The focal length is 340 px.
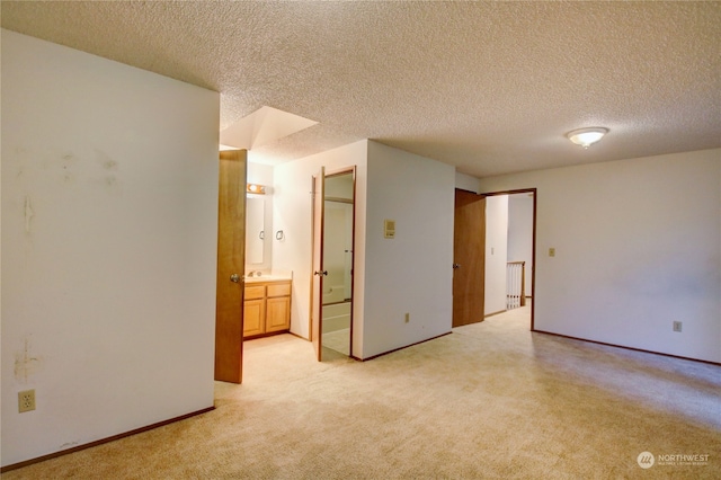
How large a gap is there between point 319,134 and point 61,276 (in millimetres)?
2361

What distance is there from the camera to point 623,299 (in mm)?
4199

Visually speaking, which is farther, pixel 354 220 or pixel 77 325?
pixel 354 220

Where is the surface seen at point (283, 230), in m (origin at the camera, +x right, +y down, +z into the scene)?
(-1.10, -0.14, 4.83)

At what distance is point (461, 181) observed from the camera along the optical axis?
5.27m

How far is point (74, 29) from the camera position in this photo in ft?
5.81

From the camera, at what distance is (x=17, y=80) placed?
1.79 metres

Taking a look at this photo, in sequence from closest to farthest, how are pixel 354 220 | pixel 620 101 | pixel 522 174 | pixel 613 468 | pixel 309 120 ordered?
pixel 613 468
pixel 620 101
pixel 309 120
pixel 354 220
pixel 522 174

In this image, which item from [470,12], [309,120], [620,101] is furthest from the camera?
[309,120]

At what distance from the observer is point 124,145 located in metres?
2.12

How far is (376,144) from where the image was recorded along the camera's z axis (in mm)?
3637

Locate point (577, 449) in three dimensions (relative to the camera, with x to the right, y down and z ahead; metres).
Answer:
(1.34, 1.29, 2.08)

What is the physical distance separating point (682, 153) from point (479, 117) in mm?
2814

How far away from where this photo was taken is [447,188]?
4.66 meters

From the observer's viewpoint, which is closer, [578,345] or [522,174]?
[578,345]

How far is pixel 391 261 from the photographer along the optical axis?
12.6 feet

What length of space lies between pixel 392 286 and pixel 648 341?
3.15 metres

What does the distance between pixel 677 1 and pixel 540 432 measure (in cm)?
246

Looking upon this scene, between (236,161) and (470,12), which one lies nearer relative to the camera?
(470,12)

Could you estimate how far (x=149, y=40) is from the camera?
1.84 meters

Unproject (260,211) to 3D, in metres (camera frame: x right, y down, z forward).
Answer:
(-1.45, -0.42, 4.90)

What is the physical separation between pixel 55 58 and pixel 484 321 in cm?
568

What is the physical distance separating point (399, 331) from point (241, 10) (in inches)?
132
